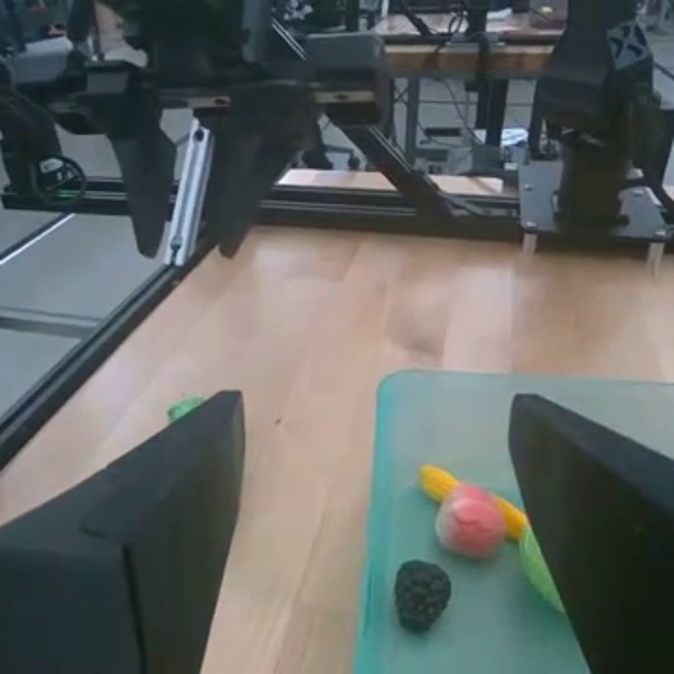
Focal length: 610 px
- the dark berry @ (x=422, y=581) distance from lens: 25 cm
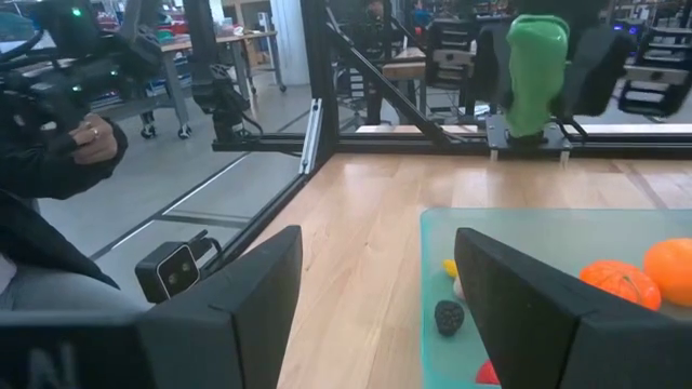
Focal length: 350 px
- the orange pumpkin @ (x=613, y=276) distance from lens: 27 cm
